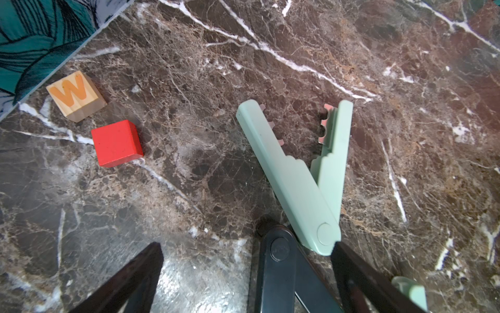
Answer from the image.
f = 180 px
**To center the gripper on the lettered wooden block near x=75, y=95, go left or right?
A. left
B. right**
A. left

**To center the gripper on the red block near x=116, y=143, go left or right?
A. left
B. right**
A. left

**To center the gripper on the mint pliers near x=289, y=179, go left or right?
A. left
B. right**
B. right

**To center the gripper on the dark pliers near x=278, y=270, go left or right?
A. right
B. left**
A. right

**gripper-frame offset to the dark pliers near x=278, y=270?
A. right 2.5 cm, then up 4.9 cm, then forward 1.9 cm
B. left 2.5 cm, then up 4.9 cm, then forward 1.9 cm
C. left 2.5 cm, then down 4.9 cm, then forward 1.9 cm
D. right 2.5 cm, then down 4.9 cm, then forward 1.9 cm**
D. right 2.5 cm, then down 4.9 cm, then forward 1.9 cm

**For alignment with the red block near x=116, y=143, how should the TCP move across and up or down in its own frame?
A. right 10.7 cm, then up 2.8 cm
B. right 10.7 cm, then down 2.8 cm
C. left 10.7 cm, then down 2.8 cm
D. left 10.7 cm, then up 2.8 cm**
D. left 10.7 cm, then up 2.8 cm

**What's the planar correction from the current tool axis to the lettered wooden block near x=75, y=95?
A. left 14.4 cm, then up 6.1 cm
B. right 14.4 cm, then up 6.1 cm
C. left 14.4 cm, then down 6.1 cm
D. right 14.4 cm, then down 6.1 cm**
A. left 14.4 cm, then up 6.1 cm

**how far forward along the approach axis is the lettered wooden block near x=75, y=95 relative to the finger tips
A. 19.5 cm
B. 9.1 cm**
B. 9.1 cm

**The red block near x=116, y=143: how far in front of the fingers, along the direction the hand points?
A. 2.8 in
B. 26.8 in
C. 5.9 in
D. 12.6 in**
A. 2.8 in

